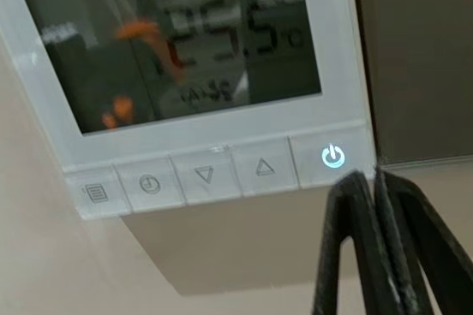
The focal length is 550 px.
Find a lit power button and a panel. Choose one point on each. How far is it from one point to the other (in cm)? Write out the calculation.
Lit power button: at (332, 156), depth ≈ 13.6 cm
Panel: at (340, 64), depth ≈ 12.5 cm
Offset in the image plane ≈ 2.0 cm
Depth offset = 13.6 − 12.5 = 1.1 cm
Distance = √(offset in the image plane² + depth offset²) = √(2.0² + 1.1²) = 2.3 cm
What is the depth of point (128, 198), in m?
0.146
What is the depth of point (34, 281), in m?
0.181
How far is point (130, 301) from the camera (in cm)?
18.4
